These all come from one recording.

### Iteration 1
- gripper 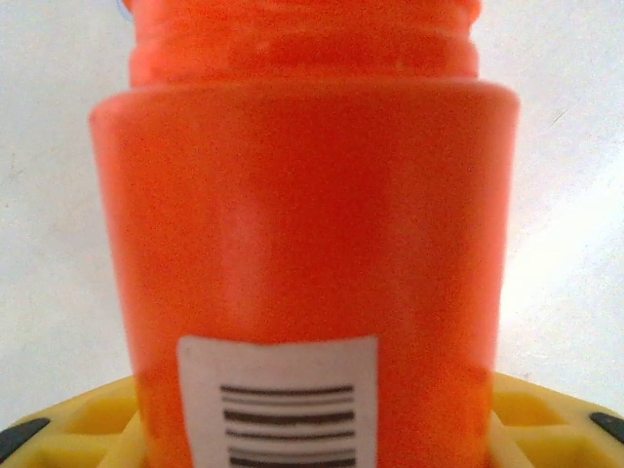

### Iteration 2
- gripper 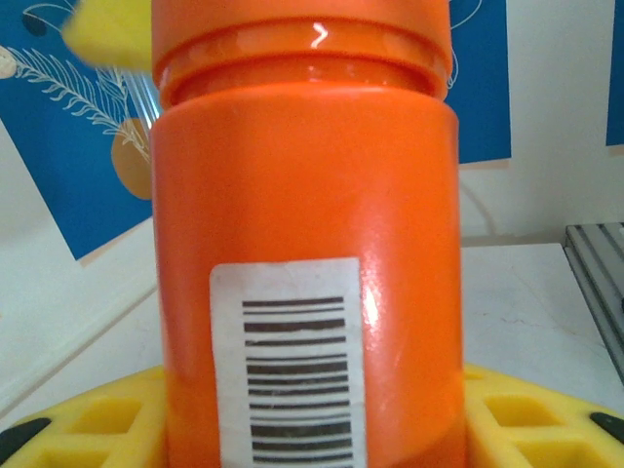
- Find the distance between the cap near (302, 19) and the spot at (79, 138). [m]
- About 0.735 m.
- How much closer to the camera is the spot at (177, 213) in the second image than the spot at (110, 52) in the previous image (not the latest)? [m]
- 0.093 m.
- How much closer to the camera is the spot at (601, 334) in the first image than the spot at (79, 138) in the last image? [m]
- 0.517 m.
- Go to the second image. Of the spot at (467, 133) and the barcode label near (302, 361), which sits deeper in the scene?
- The spot at (467, 133).
